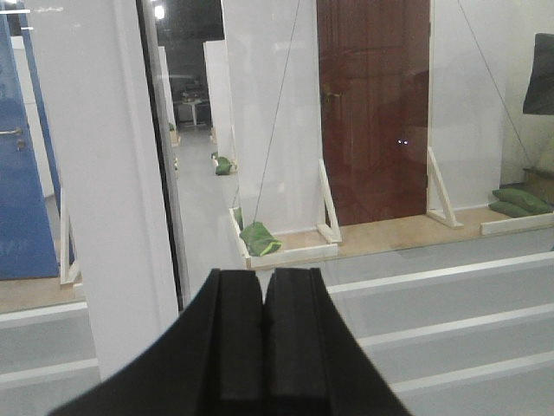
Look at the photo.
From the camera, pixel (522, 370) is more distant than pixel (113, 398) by 38.2 cm.
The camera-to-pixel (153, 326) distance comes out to 38.4 cm.
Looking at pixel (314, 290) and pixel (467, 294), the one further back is pixel (467, 294).
